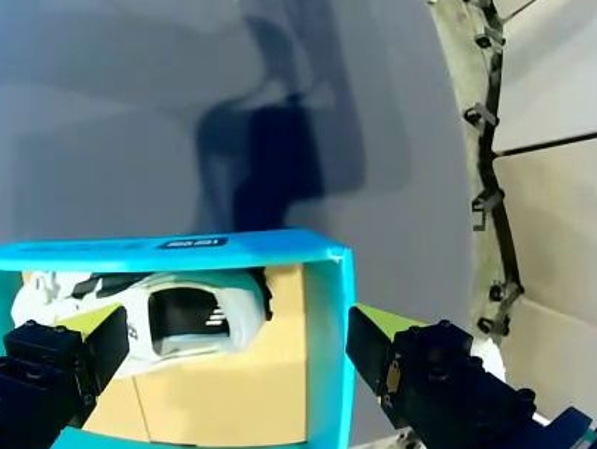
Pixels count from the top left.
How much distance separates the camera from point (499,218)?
~51 inches

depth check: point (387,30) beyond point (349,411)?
yep

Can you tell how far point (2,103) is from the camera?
~10 inches

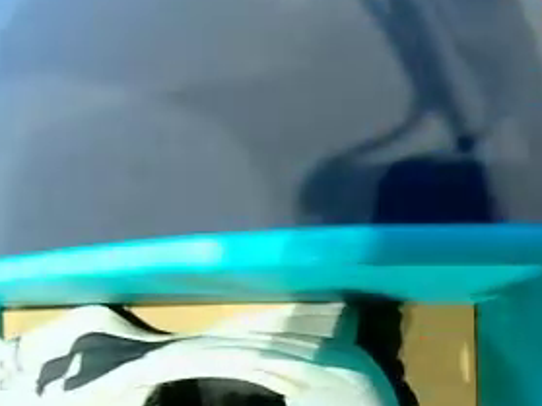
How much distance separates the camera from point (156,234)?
~10 inches

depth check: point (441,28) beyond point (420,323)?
yep

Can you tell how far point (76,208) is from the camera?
~12 inches

